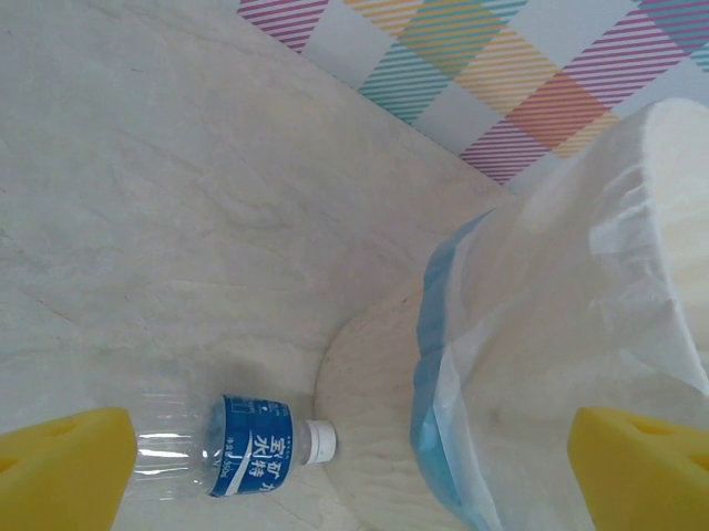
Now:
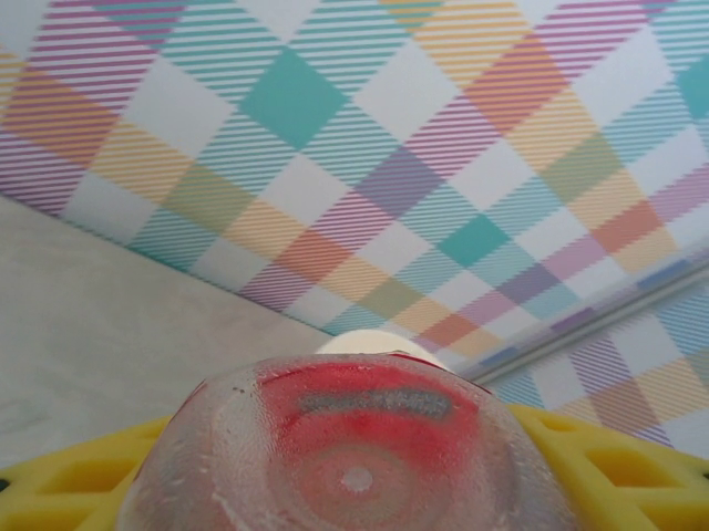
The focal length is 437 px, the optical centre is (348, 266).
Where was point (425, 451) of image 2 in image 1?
moved
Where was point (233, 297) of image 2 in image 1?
[455, 157]
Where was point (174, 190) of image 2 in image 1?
[415, 18]
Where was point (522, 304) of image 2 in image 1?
out of view
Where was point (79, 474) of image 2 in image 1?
on the gripper
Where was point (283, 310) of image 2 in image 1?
[503, 183]
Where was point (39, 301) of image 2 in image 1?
[286, 124]
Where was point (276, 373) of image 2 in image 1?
moved
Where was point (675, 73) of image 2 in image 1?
out of view
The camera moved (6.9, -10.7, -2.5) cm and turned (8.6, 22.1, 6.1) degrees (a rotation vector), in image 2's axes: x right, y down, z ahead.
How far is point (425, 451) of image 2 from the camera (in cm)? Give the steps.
Same point in image 1: it moved, so can't triangulate
Estimated depth ≈ 7.2 cm
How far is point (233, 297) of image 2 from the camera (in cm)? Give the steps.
Same point in image 1: (455, 157)
Lens distortion: small
With the camera's turn undone = (455, 157) rotated by (-8.6, -22.1, -6.1) degrees = (275, 225)
Disparity in y = 225 − 297 = -72 px
Pixels from centre = 225 − 266 = -41 px
Depth = (focal length × move down − pixels from centre × move ahead) ÷ disparity = (437 × (-10.7) − (-41) × (-2.5)) ÷ (-72) = (-4675.9 − 102.5) ÷ (-72) = -4778.4 ÷ (-72) = 66.4 cm
